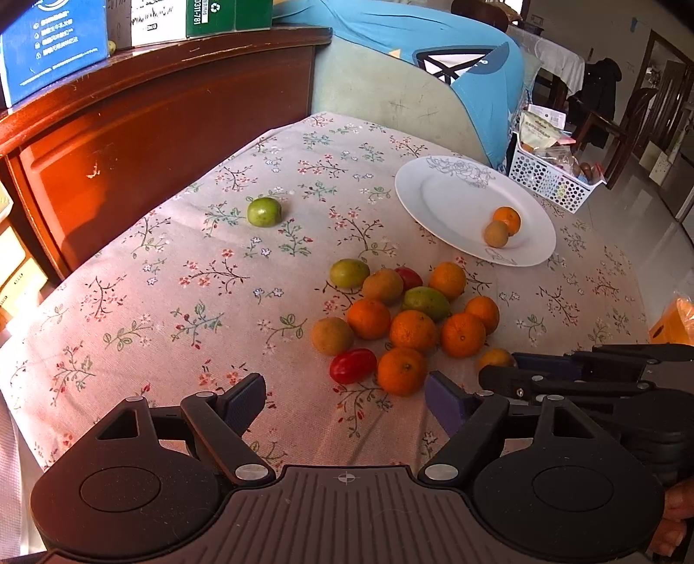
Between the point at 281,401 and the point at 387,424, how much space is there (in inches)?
2.65

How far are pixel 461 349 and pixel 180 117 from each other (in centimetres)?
35.2

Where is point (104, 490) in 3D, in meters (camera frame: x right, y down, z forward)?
(-0.050, 0.039, 0.044)

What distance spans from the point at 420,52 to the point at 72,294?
1.681 ft

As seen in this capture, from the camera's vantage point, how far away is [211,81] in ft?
0.914

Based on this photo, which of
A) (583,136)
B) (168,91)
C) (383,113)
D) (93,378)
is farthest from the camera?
(583,136)

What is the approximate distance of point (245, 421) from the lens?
113 mm

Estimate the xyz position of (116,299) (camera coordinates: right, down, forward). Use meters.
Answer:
(-0.194, -0.001, 0.221)

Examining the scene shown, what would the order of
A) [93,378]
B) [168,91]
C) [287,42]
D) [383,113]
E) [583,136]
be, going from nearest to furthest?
[93,378] → [168,91] → [287,42] → [383,113] → [583,136]

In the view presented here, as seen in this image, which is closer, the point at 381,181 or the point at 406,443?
the point at 406,443

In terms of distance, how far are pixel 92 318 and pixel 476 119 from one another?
508 millimetres

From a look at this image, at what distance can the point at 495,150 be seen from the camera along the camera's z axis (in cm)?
41.2

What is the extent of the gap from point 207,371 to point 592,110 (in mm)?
2237

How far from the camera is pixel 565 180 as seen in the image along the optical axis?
3.334ft

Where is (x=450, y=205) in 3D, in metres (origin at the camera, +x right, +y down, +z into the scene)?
(0.117, -0.107, 0.345)

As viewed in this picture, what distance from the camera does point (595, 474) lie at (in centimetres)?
4.7

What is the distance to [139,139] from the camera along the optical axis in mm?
244

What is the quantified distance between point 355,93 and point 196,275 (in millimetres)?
393

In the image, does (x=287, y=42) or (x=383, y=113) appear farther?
(x=383, y=113)

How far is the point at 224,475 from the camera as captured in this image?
6.0 cm

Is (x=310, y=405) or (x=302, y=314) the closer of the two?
(x=310, y=405)

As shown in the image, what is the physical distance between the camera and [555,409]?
0.080m

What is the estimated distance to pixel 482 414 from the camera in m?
0.084
